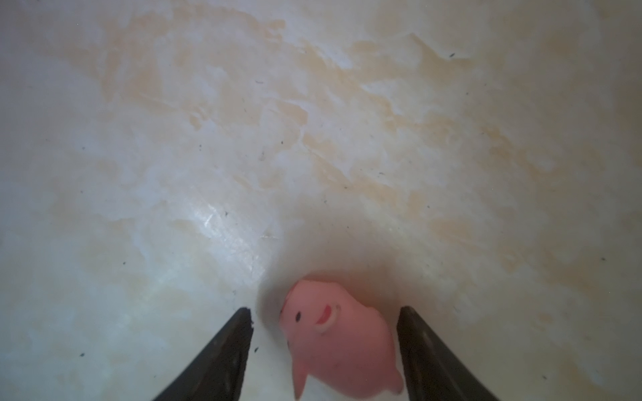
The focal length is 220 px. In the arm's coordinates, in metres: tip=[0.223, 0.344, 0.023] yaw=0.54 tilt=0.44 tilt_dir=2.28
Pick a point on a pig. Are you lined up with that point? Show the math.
Pig: pixel (340, 343)
Going straight down, the gripper lands at: (321, 318)
Error right in the picture ≈ 0.007 m
Error up in the picture ≈ 0.000 m
Picture right, in the arm's axes = (cos(yaw), sin(yaw)) = (cos(0.54), sin(0.54)) = (0.858, 0.514)
Picture up, in the arm's axes = (-sin(yaw), cos(yaw)) = (-0.514, 0.858)
Move = error right * picture right + error up * picture up = 0.007 * (0.858, 0.514) + 0.000 * (-0.514, 0.858) = (0.006, 0.004) m
Goal = tip + move = (0.223, 0.344) + (0.006, 0.004) = (0.229, 0.348) m
Distance to move = sqrt(0.006^2 + 0.004^2) = 0.007 m
Lined up (within 0.02 m)? 0.007 < 0.02, so yes
